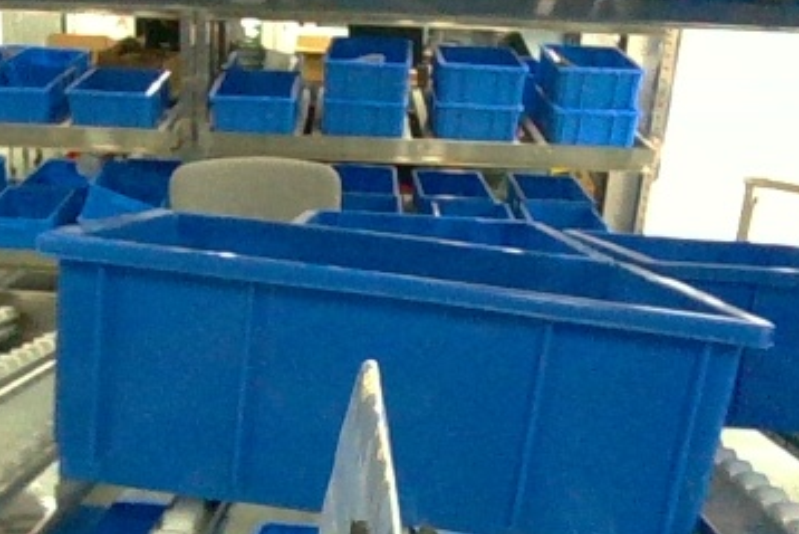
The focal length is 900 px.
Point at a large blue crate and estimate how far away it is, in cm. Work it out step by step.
Position in the image: (217, 334)
Edges: (60, 331), (721, 422)
Size in pixels = sqrt((721 - 60)^2 + (422 - 331)^2) = 667 px
True size ≈ 43.0 cm
Depth = focal length * true size / size in pixels = 900 * 43.0 / 667 = 58.0 cm
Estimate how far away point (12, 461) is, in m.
0.735
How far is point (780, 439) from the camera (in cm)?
94.8
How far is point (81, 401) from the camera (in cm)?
62.5
